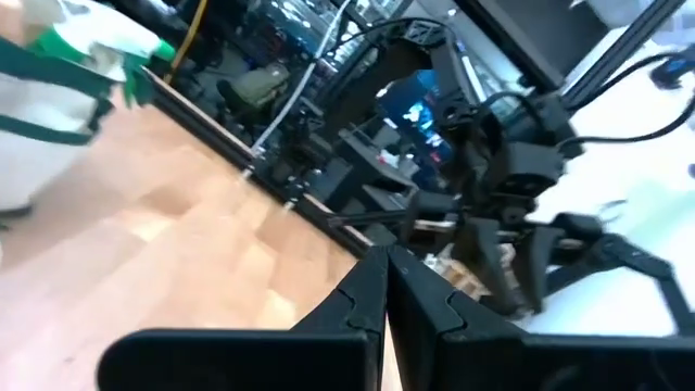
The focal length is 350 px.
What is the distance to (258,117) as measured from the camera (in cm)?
299.4

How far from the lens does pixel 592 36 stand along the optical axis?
0.75 metres

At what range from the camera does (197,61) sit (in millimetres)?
3129

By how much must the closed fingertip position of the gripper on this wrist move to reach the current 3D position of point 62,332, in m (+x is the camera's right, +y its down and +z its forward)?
(-0.212, 0.075, 0.134)

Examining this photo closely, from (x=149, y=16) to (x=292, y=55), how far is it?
4.600 feet

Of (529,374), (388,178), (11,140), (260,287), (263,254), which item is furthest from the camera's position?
(388,178)

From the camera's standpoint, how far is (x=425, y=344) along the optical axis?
66mm

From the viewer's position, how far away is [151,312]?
30.7 cm

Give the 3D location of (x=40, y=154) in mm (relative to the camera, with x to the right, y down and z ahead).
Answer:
(-218, -31, 244)

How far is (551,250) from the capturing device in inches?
13.73

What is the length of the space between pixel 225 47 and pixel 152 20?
130.2cm

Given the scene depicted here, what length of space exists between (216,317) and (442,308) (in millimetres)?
344

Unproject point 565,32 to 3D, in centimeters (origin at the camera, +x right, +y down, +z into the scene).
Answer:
(46.4, -36.1, 75.1)

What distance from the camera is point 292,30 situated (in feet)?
10.05

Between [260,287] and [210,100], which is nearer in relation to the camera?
[260,287]

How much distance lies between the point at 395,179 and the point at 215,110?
7.608 feet

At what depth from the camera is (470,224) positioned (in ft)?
1.11

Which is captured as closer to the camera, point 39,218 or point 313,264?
point 39,218

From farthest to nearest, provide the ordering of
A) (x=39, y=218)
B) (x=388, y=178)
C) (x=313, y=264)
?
1. (x=388, y=178)
2. (x=313, y=264)
3. (x=39, y=218)

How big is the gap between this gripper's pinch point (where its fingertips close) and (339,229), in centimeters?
71.3

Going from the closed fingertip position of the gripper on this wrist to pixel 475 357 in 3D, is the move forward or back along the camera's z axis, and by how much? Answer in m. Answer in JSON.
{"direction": "back", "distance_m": 0.064}

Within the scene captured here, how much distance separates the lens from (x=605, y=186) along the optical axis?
187.9 centimetres

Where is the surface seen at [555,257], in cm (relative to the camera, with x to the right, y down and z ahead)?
(21.4, 6.2, 36.5)

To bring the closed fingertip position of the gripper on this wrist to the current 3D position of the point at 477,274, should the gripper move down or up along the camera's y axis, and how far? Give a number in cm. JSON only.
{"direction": "down", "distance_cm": 5.3}

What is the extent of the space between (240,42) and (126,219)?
315.3cm

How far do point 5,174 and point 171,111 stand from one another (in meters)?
0.51

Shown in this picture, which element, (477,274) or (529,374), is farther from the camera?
(477,274)
